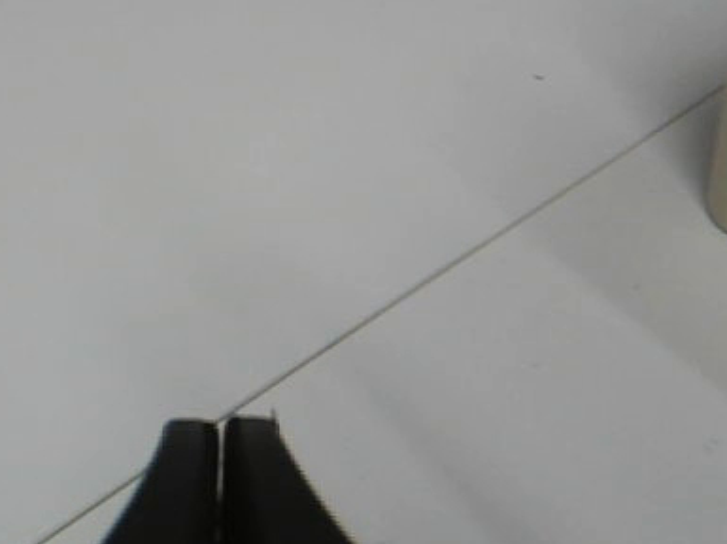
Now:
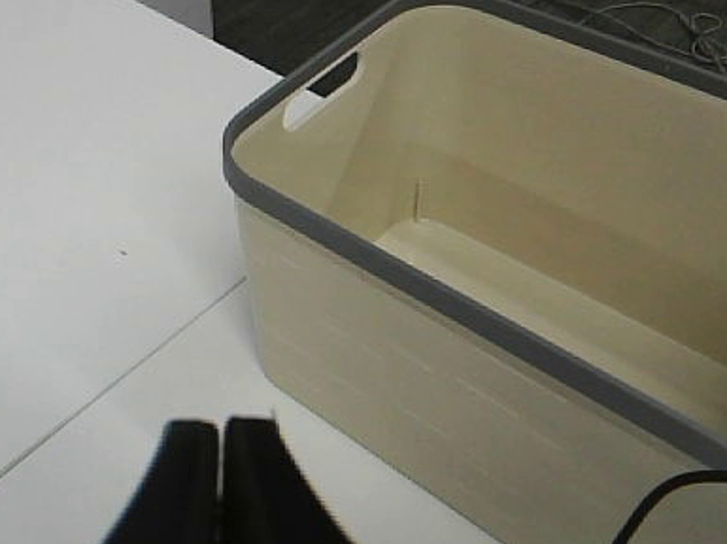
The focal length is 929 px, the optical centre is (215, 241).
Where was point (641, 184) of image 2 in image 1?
out of view
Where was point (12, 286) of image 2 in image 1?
[414, 106]
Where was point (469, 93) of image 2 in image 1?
out of view
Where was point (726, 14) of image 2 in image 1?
out of view
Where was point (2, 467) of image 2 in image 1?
[413, 284]
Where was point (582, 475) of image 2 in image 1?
out of view
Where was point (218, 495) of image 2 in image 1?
on the gripper
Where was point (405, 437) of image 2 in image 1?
out of view
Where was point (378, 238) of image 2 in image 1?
out of view
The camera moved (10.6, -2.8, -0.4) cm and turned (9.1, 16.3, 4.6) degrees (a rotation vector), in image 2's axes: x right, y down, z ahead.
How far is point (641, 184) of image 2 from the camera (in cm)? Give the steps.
Match in image 1: out of view, so can't triangulate
Depth: about 61.8 cm
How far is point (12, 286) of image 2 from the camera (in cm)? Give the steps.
Match in image 1: (414, 106)
Lens distortion: small
With the camera's turn undone = (414, 106) rotated by (-9.1, -16.3, -4.6) degrees = (140, 252)
Parallax in x = 140 - 12 = 128 px
Pixels from centre = 140 - 215 = -75 px
Depth = (focal length * move right - pixels from centre * move ahead) / parallax = (929 * 10.6 - (-75) * (-0.4)) / 128 = (9847.4 - 30) / 128 = 9817.4 / 128 = 76.7 cm
